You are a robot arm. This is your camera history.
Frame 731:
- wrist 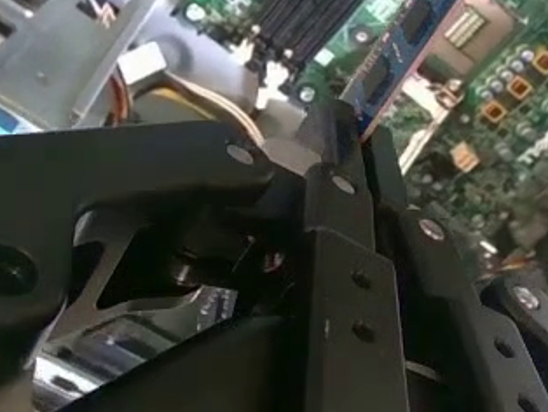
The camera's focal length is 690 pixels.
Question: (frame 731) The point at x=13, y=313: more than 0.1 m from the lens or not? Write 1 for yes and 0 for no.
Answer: 0

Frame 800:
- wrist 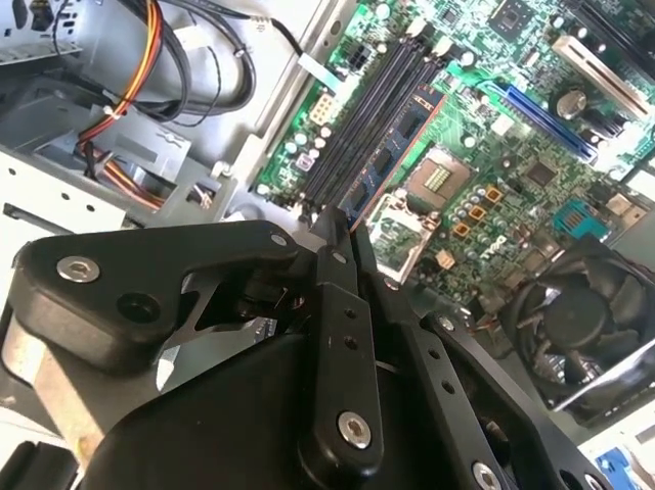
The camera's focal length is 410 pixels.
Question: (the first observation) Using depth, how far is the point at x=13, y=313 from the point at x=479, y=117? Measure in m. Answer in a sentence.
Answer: The estimated distance from the point at x=479, y=117 to the point at x=13, y=313 is 0.335 m.

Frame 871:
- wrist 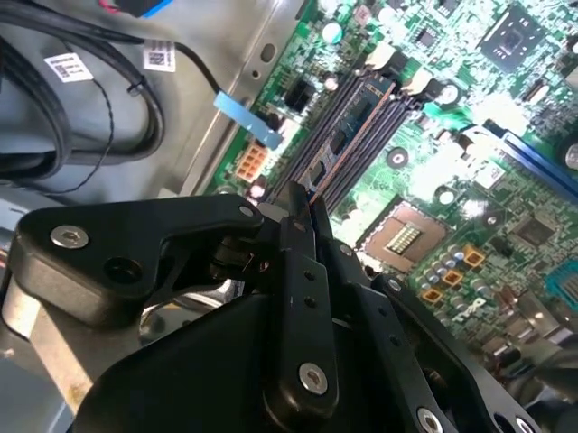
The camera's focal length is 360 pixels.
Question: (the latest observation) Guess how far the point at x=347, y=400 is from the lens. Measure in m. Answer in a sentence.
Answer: The distance from the camera to the point at x=347, y=400 is 0.069 m.

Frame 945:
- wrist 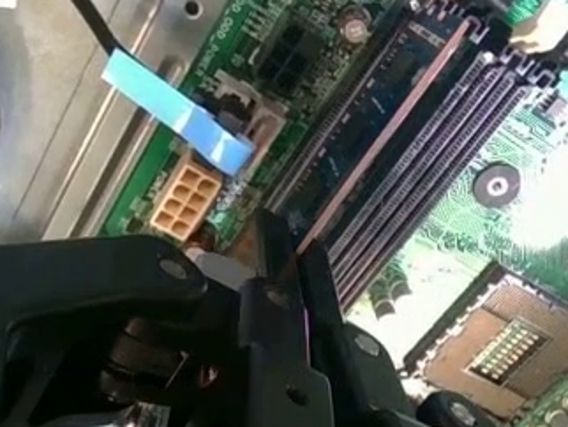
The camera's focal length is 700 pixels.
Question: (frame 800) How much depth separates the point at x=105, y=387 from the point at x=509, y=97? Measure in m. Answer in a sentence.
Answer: The depth offset of the point at x=509, y=97 relative to the point at x=105, y=387 is 0.213 m.

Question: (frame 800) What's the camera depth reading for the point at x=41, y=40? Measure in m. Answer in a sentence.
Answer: Seen from the camera, the point at x=41, y=40 lies at a depth of 0.235 m.

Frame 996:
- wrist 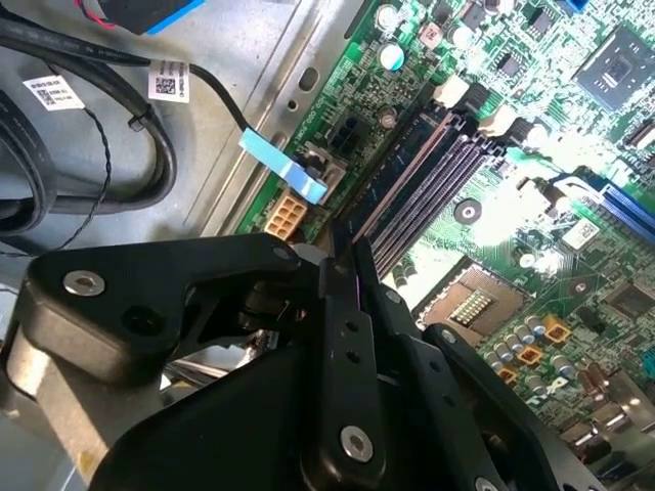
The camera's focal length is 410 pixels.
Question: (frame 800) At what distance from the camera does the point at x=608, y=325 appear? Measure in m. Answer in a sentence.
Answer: The scene depth at the point at x=608, y=325 is 0.241 m.

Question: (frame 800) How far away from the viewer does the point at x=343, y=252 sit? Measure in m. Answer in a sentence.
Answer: Along the camera's viewing axis, the point at x=343, y=252 is 0.128 m out.

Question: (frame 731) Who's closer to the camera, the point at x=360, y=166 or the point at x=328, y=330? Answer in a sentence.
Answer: Of the point at x=360, y=166 and the point at x=328, y=330, the one in front from the camera's view is the point at x=328, y=330.

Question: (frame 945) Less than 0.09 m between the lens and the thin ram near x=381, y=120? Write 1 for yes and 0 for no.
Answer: 0

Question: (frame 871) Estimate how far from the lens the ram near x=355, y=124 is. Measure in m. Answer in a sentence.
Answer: Along the camera's viewing axis, the ram near x=355, y=124 is 0.173 m out.

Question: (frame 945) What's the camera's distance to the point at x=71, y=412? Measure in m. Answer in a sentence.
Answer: From the lens, the point at x=71, y=412 is about 0.103 m away.

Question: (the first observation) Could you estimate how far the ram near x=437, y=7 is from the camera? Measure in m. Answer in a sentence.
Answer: The estimated depth of the ram near x=437, y=7 from the camera is 0.137 m.

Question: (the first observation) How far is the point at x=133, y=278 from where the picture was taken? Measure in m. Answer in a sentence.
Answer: Seen from the camera, the point at x=133, y=278 lies at a depth of 0.105 m.

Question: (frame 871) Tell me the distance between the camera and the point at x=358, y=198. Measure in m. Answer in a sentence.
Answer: Relative to the camera, the point at x=358, y=198 sits at a depth of 0.203 m.

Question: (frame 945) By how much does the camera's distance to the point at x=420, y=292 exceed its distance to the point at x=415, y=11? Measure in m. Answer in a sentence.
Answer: Relative to the point at x=415, y=11, the point at x=420, y=292 is further back by 0.039 m.

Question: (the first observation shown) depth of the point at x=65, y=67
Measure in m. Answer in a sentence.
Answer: The distance from the camera to the point at x=65, y=67 is 0.252 m.

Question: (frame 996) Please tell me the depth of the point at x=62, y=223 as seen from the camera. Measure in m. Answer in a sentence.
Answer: The distance between the camera and the point at x=62, y=223 comes out to 0.186 m.

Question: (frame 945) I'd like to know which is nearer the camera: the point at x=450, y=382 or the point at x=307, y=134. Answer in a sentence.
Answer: Of the point at x=450, y=382 and the point at x=307, y=134, the camera is closer to the point at x=307, y=134.

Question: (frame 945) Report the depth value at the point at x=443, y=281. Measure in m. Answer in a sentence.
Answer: The distance from the camera to the point at x=443, y=281 is 0.190 m.

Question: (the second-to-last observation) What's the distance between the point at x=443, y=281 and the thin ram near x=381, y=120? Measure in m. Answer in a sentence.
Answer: Measured point to point, the point at x=443, y=281 and the thin ram near x=381, y=120 are 0.052 m apart.

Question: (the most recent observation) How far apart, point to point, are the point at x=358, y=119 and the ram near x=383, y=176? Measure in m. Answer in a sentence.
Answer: Going straight from the point at x=358, y=119 to the ram near x=383, y=176 covers 0.023 m.

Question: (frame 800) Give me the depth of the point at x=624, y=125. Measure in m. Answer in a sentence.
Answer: The depth of the point at x=624, y=125 is 0.290 m.

